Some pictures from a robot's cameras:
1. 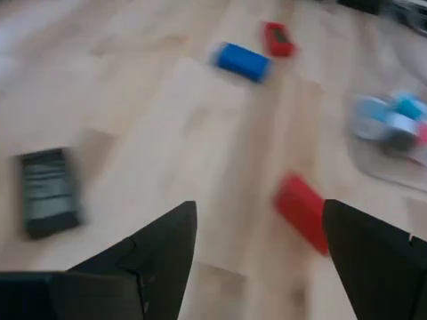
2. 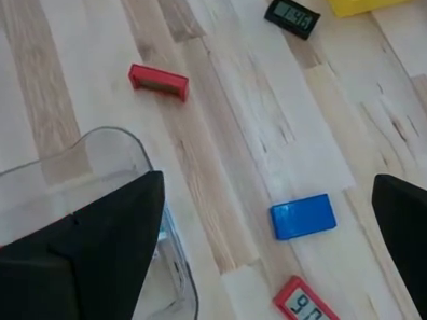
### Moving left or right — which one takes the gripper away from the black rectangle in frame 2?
left

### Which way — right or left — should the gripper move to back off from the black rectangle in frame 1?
right

